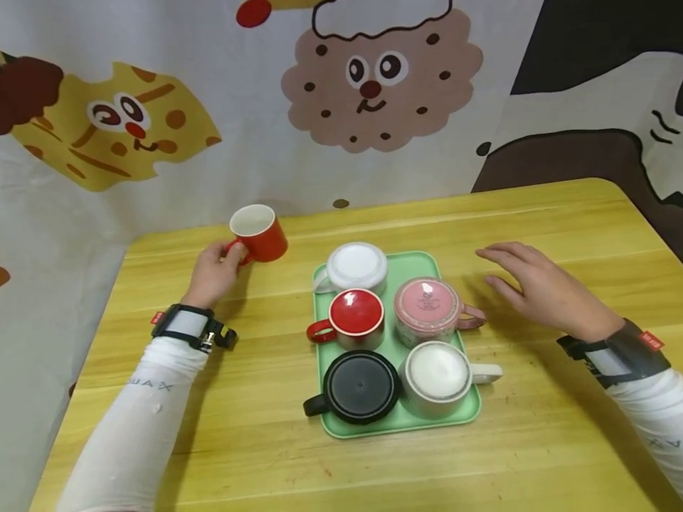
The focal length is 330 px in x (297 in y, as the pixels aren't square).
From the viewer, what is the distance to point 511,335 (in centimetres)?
50.6

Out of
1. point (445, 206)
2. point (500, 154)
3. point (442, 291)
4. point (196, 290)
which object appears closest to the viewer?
point (442, 291)

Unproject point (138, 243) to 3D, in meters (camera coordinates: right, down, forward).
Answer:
(-0.406, -0.029, 0.685)

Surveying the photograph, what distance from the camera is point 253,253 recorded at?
2.090ft

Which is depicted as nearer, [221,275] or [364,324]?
[364,324]

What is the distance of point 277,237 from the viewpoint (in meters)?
0.641

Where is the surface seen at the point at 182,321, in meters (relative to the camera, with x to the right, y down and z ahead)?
(-0.206, 0.094, 0.444)

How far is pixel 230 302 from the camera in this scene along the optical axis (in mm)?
595

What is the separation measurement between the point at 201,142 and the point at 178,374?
0.364m

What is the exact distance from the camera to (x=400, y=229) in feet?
2.126

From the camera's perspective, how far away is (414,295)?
1.415 ft

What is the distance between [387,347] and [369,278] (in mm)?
123

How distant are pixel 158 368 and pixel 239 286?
22.7 centimetres

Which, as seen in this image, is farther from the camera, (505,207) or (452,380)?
(505,207)

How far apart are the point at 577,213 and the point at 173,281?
2.580ft

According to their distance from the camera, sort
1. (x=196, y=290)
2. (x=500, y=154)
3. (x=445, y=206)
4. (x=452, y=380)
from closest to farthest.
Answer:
1. (x=452, y=380)
2. (x=196, y=290)
3. (x=500, y=154)
4. (x=445, y=206)

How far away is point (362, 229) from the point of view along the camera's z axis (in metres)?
0.662

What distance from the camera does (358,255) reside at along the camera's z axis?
50.0 centimetres

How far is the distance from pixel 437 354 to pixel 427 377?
0.102 feet

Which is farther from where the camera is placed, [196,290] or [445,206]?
[445,206]

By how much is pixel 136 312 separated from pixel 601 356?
0.699 meters

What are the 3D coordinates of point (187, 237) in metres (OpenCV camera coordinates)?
(-0.315, -0.043, 0.699)

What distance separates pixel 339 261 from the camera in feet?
1.660
